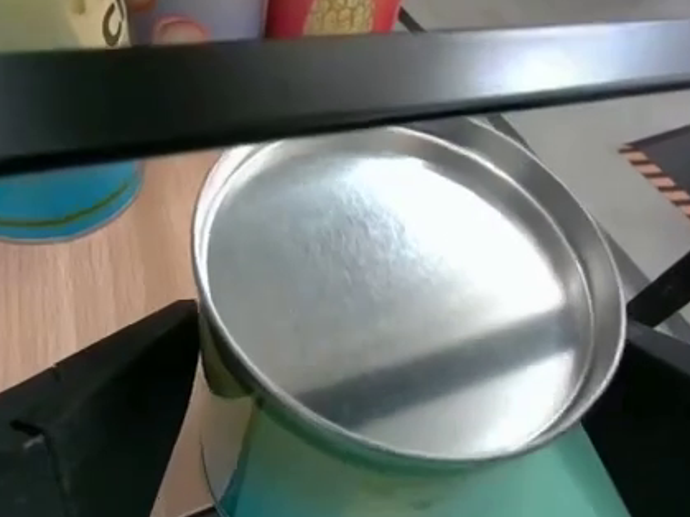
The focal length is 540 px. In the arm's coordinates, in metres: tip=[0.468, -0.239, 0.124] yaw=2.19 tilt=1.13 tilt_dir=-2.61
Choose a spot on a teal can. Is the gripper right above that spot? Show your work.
Teal can: at (402, 315)
Going straight down, the gripper lands at: (390, 330)
Offset right in the image ≈ -0.004 m
Offset up in the image ≈ -0.011 m, after correcting for the viewing angle (in raw pixels, the point is above the landing spot)
Image right, in the arm's axes = (cos(yaw), sin(yaw)) = (cos(2.19), sin(2.19)) = (-0.580, 0.814)
Image up, in the arm's axes = (-sin(yaw), cos(yaw)) = (-0.814, -0.580)
Move = offset right × image right + offset up × image up = -0.004 × (-0.580, 0.814) + (-0.011) × (-0.814, -0.580) = (0.011, 0.003) m
Goal = tip + move = (0.468, -0.239) + (0.011, 0.003) = (0.479, -0.236) m
Length of the move = √(0.011² + 0.003²) = 0.011 m
Lined up (within 0.02 m)? 0.011 < 0.02, so yes
